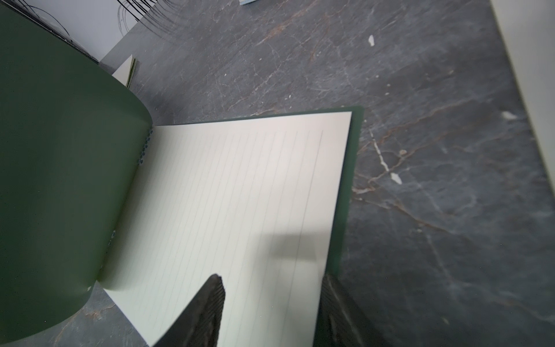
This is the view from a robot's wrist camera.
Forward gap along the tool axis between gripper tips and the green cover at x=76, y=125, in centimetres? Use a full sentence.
The along-axis distance from the fingertips to the green cover at x=76, y=125 works out to 9.8 centimetres.
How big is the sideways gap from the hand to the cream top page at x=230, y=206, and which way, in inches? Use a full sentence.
For the fingers to line up with the cream top page at x=230, y=206, the hand should shift 1.3 inches left.
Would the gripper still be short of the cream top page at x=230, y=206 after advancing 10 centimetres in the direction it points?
no
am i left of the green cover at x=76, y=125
no
